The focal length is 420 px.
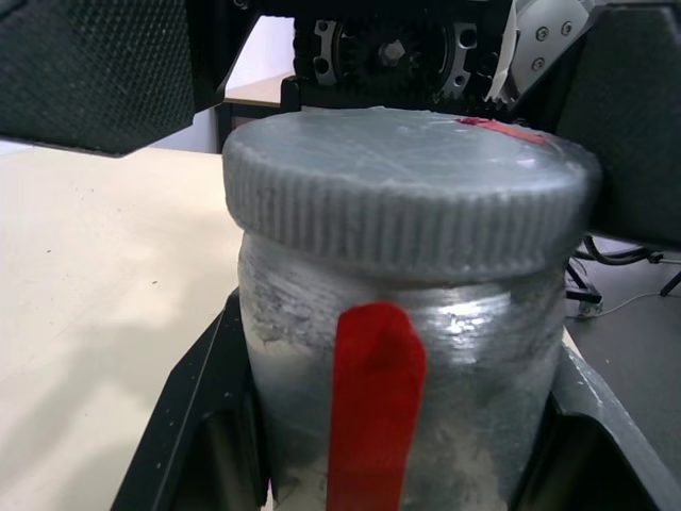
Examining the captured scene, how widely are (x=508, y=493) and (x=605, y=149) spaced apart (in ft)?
0.185

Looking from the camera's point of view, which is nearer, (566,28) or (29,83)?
(29,83)

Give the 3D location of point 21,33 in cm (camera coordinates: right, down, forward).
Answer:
(-4.7, -3.3, 6.0)

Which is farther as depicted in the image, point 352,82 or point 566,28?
point 566,28

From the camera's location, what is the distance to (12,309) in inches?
12.45

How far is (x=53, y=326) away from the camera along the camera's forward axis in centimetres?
30.5

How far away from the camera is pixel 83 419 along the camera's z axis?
24.0 centimetres

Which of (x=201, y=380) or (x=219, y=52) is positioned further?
(x=219, y=52)

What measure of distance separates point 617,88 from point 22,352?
1.152 feet

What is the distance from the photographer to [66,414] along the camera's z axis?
0.241m

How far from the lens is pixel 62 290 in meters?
0.342

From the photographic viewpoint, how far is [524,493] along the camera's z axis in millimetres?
65

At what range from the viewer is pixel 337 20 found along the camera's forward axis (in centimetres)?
11.1

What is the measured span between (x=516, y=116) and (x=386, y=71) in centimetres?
3.9

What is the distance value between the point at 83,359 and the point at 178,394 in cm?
27.0

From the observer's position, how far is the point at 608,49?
0.067 metres

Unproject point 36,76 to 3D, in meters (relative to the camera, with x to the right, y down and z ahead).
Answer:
(-0.047, -0.028, 0.064)

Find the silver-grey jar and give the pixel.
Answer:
(395,351)
